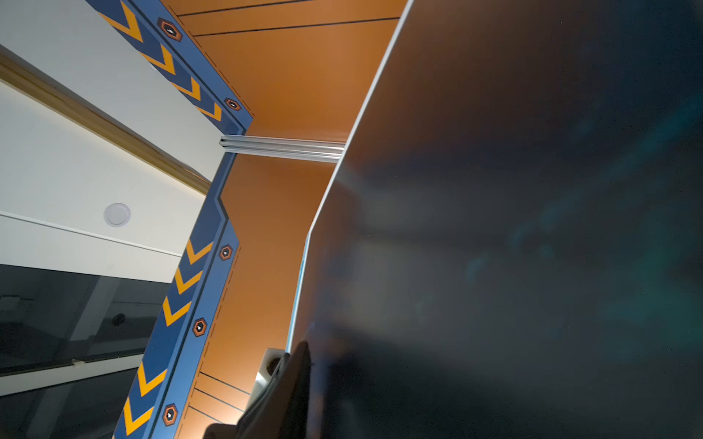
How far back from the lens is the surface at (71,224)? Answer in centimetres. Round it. I'd estimate 131 centimetres.
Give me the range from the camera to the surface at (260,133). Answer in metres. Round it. The camera is 0.77 metres from the surface at (260,133).
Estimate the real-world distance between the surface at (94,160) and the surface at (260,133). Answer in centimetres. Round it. About 125 centimetres, straight-line.
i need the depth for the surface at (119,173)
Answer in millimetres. Somewhere near 1455 millimetres.
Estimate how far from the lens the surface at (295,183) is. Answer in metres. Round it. Estimated at 0.75 metres.
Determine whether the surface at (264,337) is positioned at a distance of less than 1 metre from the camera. Yes
